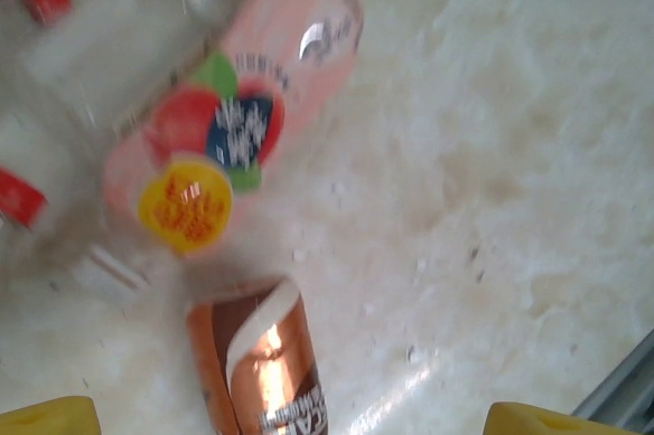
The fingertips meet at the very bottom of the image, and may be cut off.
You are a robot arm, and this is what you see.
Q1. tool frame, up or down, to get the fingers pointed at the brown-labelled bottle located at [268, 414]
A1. down

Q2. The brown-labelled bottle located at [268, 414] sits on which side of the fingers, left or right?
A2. left

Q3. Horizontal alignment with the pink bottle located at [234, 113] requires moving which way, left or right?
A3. left

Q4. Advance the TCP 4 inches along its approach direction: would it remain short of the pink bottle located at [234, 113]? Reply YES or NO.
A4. YES

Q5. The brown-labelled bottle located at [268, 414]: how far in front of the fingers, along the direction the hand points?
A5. 3.0 inches

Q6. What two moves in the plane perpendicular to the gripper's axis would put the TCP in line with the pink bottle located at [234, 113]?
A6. left 1.1 inches / up 1.7 inches

